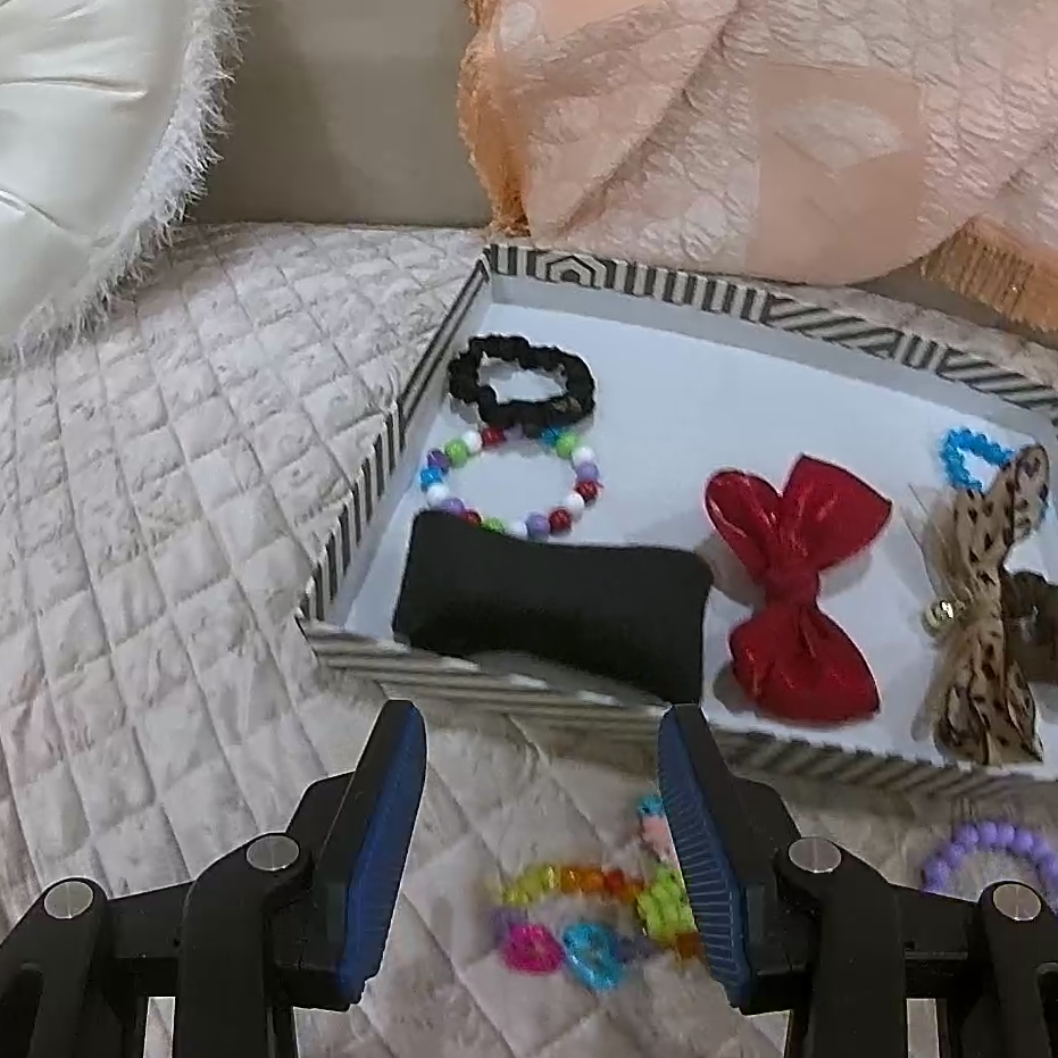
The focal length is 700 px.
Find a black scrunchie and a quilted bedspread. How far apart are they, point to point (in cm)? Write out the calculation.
Black scrunchie: pixel (575, 401), depth ≈ 29.8 cm
Quilted bedspread: pixel (13, 654), depth ≈ 23.7 cm
Gap in the image plane ≈ 26.4 cm
Depth gap = 29.8 - 23.7 = 6.1 cm
Total distance = √(gap in the image plane² + depth gap²) = √(26.4² + 6.1²) = 27.1 cm
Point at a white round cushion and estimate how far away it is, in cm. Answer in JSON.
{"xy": [25, 78], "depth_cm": 24.1}
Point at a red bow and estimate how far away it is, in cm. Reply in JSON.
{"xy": [796, 658], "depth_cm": 23.6}
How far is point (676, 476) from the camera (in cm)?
29.6
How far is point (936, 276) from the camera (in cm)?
36.9
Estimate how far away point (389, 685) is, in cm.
24.0
